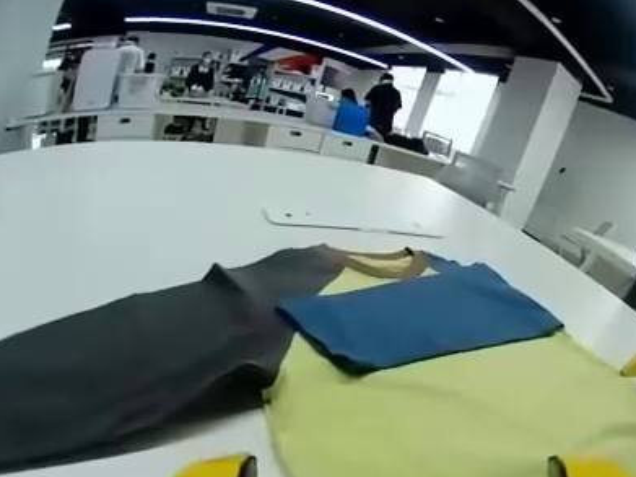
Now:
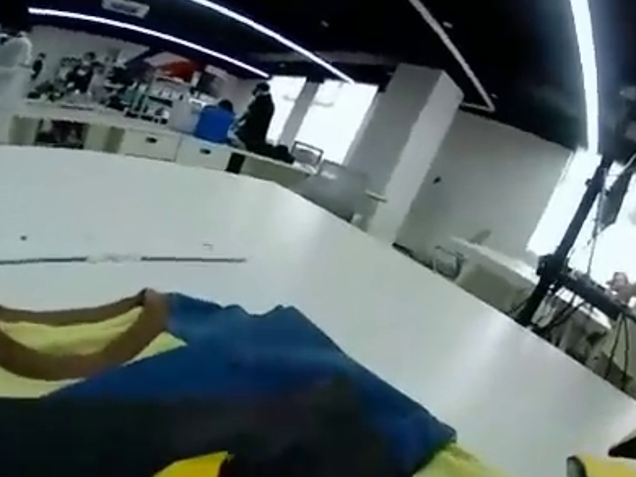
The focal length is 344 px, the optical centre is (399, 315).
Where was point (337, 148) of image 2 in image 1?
[465, 138]
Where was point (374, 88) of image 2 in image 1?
[495, 79]
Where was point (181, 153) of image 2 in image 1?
[325, 146]
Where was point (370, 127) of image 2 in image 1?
[494, 118]
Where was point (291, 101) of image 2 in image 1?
[414, 91]
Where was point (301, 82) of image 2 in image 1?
[422, 72]
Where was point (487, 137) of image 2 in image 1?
[607, 128]
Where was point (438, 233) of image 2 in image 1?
[563, 223]
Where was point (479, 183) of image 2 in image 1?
[602, 174]
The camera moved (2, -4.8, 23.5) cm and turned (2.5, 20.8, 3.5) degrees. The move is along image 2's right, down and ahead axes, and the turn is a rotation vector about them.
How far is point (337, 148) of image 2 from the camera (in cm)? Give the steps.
Same point in image 1: (465, 138)
Lens distortion: too large to triangulate
Depth: about 482.3 cm
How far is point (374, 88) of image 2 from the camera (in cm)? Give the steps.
Same point in image 1: (495, 79)
Lens distortion: too large to triangulate
Depth: about 457.2 cm
